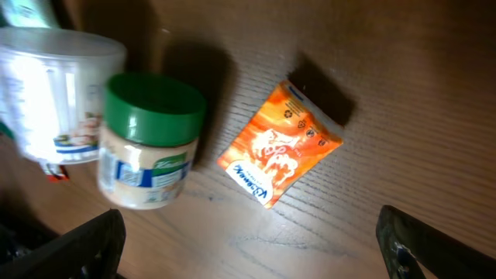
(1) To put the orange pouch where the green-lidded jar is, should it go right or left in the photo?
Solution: Left
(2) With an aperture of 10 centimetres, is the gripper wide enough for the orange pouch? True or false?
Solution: True
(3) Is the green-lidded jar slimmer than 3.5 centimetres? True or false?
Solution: False
